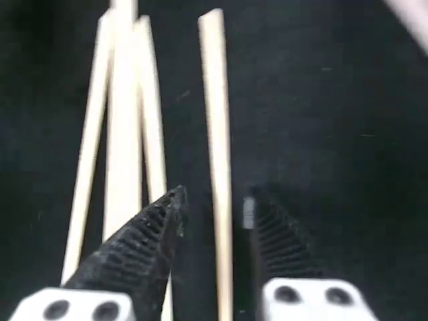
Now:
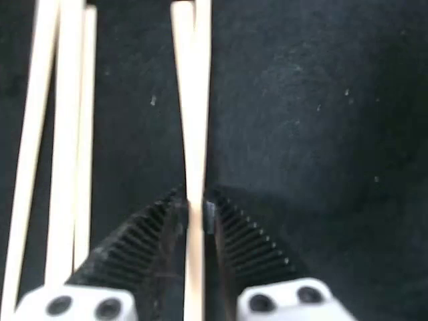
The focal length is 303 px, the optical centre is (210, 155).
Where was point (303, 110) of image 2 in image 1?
[301, 87]
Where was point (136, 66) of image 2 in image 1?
[169, 68]
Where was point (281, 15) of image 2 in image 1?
[271, 18]
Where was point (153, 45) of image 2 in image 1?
[181, 51]
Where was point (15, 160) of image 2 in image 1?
[74, 158]
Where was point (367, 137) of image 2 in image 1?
[357, 102]
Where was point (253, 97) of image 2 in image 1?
[260, 81]
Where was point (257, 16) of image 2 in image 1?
[254, 21]
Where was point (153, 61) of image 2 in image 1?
[182, 63]
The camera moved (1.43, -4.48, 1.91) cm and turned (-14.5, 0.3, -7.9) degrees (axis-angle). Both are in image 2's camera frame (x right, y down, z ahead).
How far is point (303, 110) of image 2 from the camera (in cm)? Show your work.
Same point in image 1: (301, 87)
Lens distortion: small
Without the rotation = (301, 87) rotated by (14.5, -0.3, 7.9) degrees = (322, 15)
Parallax in y = 15 - 110 = -95 px
Pixels from centre = 15 - 155 = -140 px
Depth = (focal length * move down - pixels from centre * move ahead) / parallax = (303 * (-4.48) - (-140) * 1.91) / (-95) = (-1357.44 - (-267.4)) / (-95) = -1090.04 / (-95) = 11.5 cm
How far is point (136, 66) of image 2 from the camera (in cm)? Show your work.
Same point in image 1: (169, 68)
Lens distortion: small
Without the rotation = (169, 68) rotated by (14.5, -0.3, 7.9) degrees = (182, -29)
Parallax in y = -29 - 66 = -95 px
Pixels from centre = -29 - 155 = -184 px
Depth = (focal length * move down - pixels from centre * move ahead) / parallax = (303 * (-4.48) - (-184) * 1.91) / (-95) = (-1357.44 - (-351.44)) / (-95) = -1006 / (-95) = 10.6 cm
